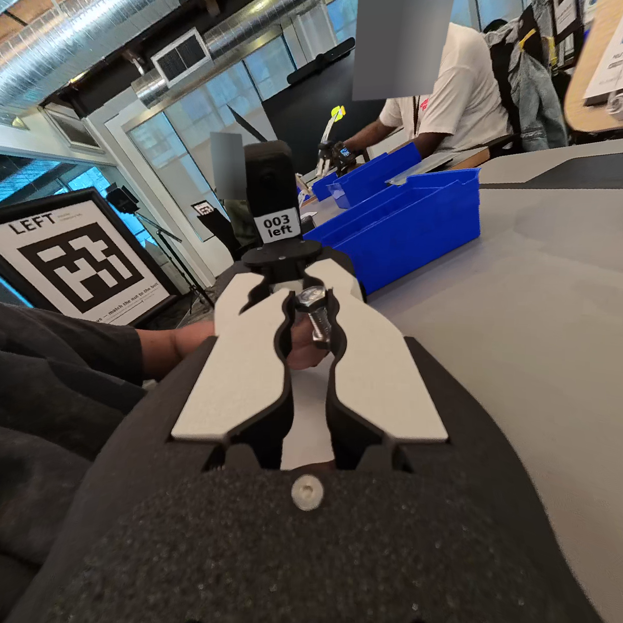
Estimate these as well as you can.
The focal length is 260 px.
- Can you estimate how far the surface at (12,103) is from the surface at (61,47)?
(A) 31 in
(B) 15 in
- (A)
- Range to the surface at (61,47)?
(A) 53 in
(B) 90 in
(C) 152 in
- (B)
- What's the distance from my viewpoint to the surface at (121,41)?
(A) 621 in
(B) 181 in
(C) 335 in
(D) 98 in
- (D)
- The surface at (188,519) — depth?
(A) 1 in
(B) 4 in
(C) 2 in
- (C)
